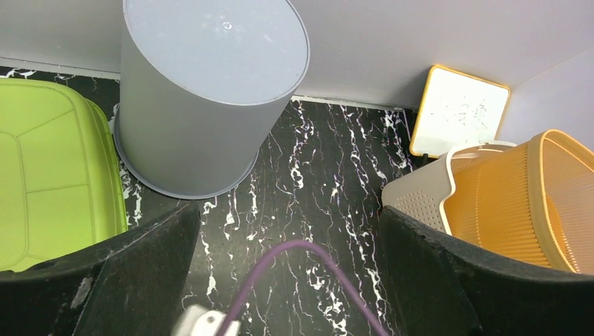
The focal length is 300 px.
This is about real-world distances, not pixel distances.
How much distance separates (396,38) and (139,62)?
1.563 ft

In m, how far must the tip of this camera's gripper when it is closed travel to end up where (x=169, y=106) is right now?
0.206

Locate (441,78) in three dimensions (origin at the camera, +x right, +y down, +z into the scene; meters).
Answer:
(0.347, -0.214, 0.696)

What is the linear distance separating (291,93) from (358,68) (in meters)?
0.369

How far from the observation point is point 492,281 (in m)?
0.064

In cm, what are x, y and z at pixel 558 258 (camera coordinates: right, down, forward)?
(33.1, 10.9, 37.1)

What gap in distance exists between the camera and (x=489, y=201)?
0.468m

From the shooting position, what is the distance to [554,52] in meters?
0.680

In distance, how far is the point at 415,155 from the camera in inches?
30.35

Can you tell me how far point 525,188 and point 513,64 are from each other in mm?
444

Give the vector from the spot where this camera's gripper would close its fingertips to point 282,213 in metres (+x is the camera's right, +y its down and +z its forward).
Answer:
(-0.015, 0.060, 0.419)

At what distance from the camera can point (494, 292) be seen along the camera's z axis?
0.205ft

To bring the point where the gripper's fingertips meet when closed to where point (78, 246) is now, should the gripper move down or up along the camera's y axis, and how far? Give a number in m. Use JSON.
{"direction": "down", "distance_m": 0.071}

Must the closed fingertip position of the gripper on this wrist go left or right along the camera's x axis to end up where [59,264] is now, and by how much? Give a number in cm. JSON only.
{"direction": "left", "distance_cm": 5.4}

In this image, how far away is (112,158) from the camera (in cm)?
45.4

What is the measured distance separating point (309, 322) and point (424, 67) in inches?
23.00

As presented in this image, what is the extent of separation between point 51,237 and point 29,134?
0.134 metres

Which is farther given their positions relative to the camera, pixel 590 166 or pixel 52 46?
pixel 590 166

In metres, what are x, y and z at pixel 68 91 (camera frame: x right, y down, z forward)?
(-0.305, -0.109, 0.409)

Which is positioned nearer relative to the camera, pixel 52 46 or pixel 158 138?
pixel 158 138

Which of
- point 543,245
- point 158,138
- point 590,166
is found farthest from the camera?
point 590,166

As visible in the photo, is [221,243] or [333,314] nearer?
[221,243]

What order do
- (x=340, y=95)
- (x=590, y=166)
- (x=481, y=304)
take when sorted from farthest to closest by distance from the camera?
(x=340, y=95)
(x=590, y=166)
(x=481, y=304)

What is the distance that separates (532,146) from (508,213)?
0.354ft

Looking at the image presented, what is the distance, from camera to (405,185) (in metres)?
0.614

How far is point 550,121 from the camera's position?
72.4cm

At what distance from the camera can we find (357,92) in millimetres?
722
